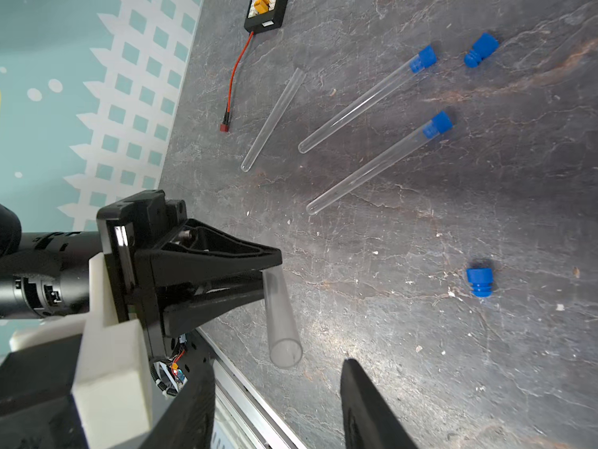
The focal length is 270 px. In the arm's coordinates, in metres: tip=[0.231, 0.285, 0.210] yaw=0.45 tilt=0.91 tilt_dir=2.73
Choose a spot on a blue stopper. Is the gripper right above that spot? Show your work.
Blue stopper: pixel (485, 45)
Where the gripper would land: (416, 324)
Gap right in the image ≈ 0.076 m
Gap up in the image ≈ 0.218 m
Image right, in the arm's axes = (cos(yaw), sin(yaw)) = (cos(0.45), sin(0.45)) = (0.900, 0.435)
Image up, in the arm's axes = (-sin(yaw), cos(yaw)) = (-0.435, 0.900)
Move = gap right · image right + gap up · image up = 0.076 · (0.900, 0.435) + 0.218 · (-0.435, 0.900) = (-0.026, 0.229) m
Goal = tip + move = (0.231, 0.285) + (-0.026, 0.229) = (0.205, 0.514) m
Distance to move = √((-0.026)² + 0.229²) = 0.230 m
Lined up (within 0.02 m)? 0.230 ≥ 0.02, so no
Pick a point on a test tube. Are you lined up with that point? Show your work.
Test tube: pixel (425, 58)
Where the gripper would land: (416, 324)
Gap right in the image ≈ 0.031 m
Gap up in the image ≈ 0.232 m
Image right, in the arm's axes = (cos(yaw), sin(yaw)) = (cos(0.45), sin(0.45)) = (0.900, 0.435)
Image up, in the arm's axes = (-sin(yaw), cos(yaw)) = (-0.435, 0.900)
Move = gap right · image right + gap up · image up = 0.031 · (0.900, 0.435) + 0.232 · (-0.435, 0.900) = (-0.073, 0.222) m
Goal = tip + move = (0.231, 0.285) + (-0.073, 0.222) = (0.158, 0.507) m
Distance to move = √((-0.073)² + 0.222²) = 0.234 m
Lined up (within 0.02 m)? 0.234 ≥ 0.02, so no
